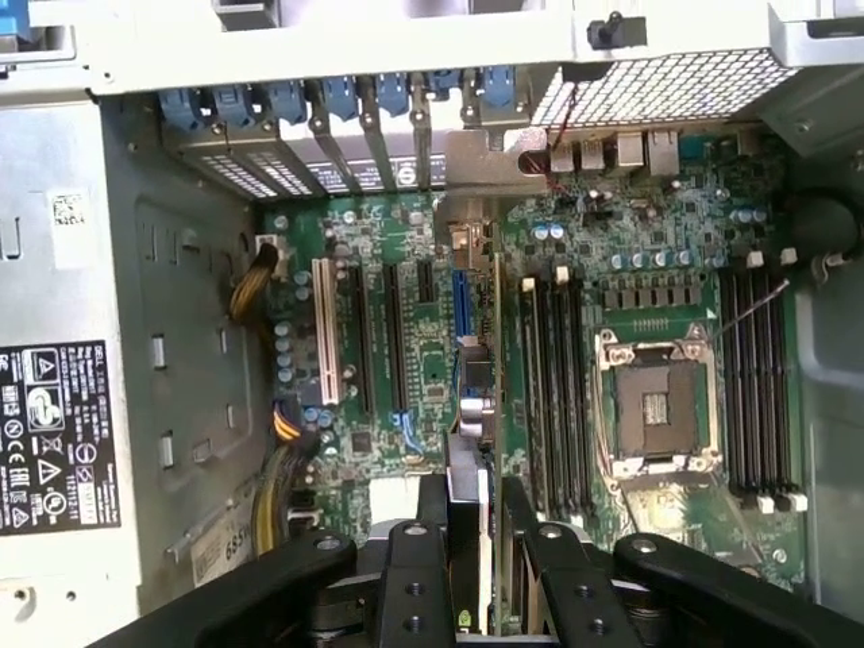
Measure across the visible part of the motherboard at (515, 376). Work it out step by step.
Physical size ≈ 32.0 cm
Endpoints: (276, 392), (795, 359)
Apparent size = √((795 - 276)² + (392 - 359)²) = 520 px
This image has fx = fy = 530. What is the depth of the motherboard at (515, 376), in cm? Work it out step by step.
Depth = focal length × physical size / apparent size = 530 × 32.0 / 520 = 32.6 cm
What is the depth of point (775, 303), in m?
0.321
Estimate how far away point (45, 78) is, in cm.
17.0
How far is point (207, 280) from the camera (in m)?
0.255
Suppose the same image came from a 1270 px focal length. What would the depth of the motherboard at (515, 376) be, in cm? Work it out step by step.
Depth = focal length × physical size / apparent size = 1270 × 32.0 / 520 = 78.2 cm
